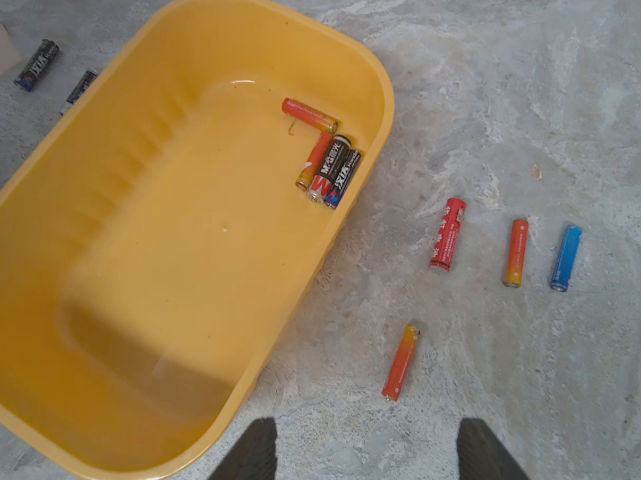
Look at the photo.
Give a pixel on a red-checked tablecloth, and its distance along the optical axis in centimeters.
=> I'd need a view that shows the red-checked tablecloth, and this one doesn't.
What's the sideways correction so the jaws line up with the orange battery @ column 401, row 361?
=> 2.1 cm right to line up with the orange battery @ column 401, row 361.
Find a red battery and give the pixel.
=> column 447, row 233
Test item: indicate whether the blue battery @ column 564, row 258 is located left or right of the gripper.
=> Right for the blue battery @ column 564, row 258.
